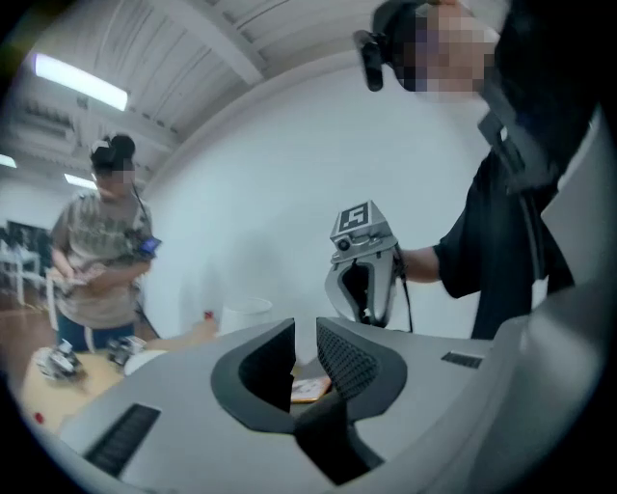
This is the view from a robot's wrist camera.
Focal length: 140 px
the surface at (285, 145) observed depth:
31.1in.
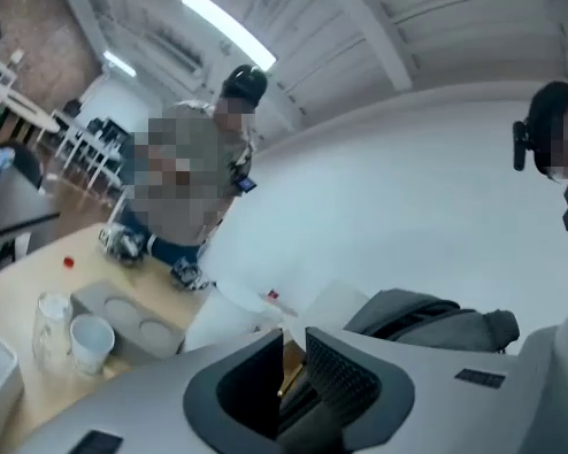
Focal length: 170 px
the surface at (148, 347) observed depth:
9.7in.
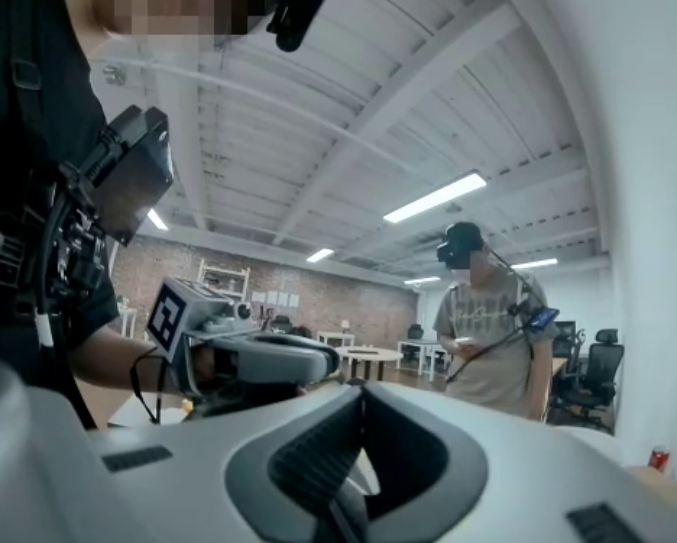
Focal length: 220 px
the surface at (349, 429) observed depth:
3.3in.
